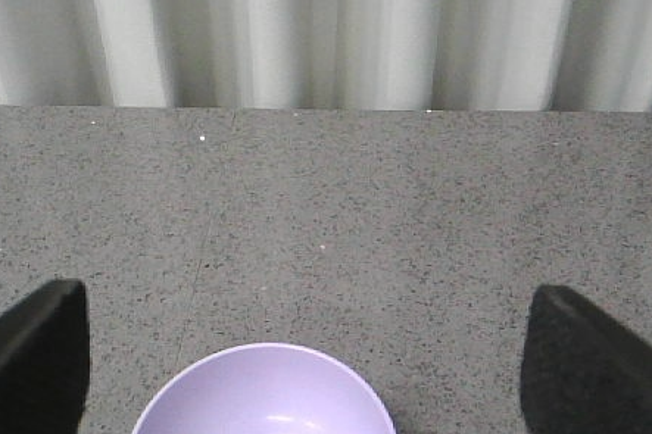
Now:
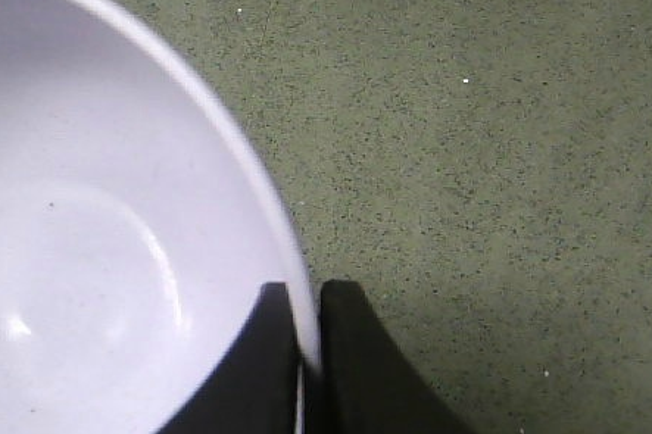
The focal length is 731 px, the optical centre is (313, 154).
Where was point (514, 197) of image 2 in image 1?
[466, 277]
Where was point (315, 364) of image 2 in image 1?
on the gripper
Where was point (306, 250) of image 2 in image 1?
[270, 329]
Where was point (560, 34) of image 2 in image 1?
[493, 149]
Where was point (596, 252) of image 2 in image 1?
hidden
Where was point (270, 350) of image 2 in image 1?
on the gripper
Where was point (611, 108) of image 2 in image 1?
[545, 203]
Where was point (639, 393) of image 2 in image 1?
out of view
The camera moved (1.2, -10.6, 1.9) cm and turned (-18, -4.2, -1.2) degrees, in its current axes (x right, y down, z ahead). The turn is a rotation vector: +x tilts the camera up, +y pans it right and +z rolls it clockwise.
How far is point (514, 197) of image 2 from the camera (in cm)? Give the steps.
In image 1: (466, 277)
Lens distortion: small
Corrected for the turn = (466, 277) rotated by (18, 4.2, 1.2) degrees = (522, 49)
Shift in y = 49 − 197 = -148 px
Pixels from centre = 49 − 154 = -105 px
Depth = (focal length × move down − pixels from centre × move ahead) ÷ shift = (731 × (-10.6) − (-105) × 1.9) ÷ (-148) = (-7748.6 − (-199.5)) ÷ (-148) = -7549.1 ÷ (-148) = 51.0 cm
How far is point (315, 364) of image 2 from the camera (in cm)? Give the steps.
In image 1: it moves with the camera, so can't triangulate
Depth by eye ≈ 10.5 cm
